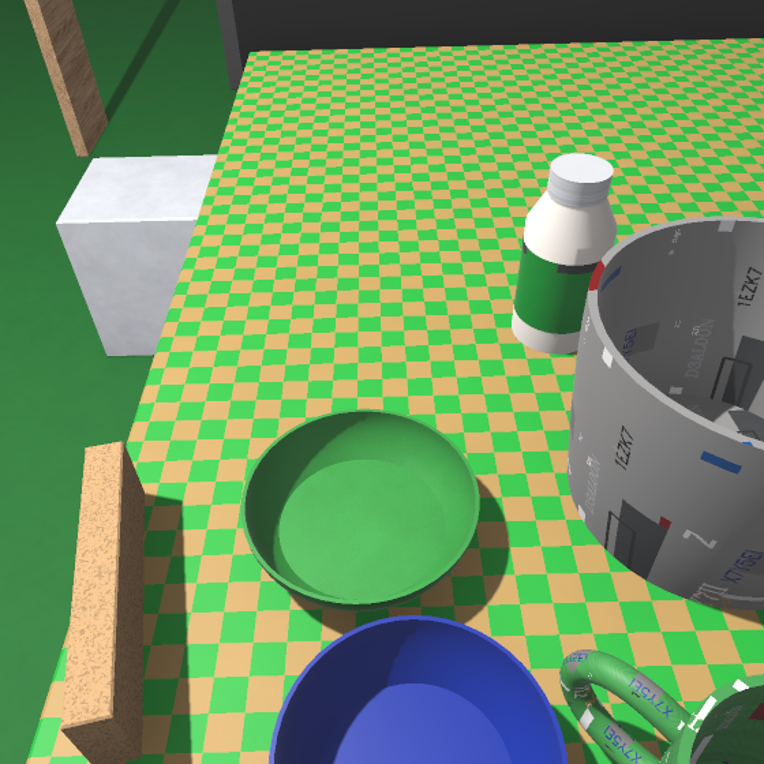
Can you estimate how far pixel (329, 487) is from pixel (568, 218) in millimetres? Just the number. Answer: 174
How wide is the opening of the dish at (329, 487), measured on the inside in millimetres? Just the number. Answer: 98
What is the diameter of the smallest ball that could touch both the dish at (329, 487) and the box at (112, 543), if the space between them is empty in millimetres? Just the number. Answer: 45
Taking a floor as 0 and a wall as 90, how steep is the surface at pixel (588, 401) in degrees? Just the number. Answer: 86
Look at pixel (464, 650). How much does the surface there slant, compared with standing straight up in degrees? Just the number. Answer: 19
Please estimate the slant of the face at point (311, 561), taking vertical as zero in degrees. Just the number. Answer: 90
